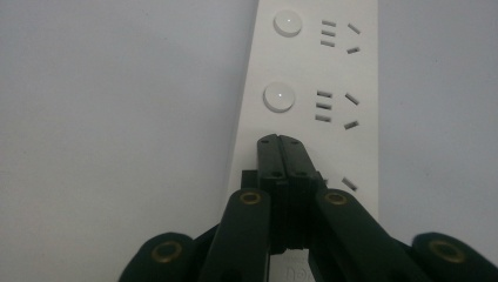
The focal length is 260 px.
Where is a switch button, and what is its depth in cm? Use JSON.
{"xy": [278, 96], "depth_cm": 12.5}
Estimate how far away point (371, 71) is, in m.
0.14
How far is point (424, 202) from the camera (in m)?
0.15
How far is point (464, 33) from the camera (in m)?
0.20
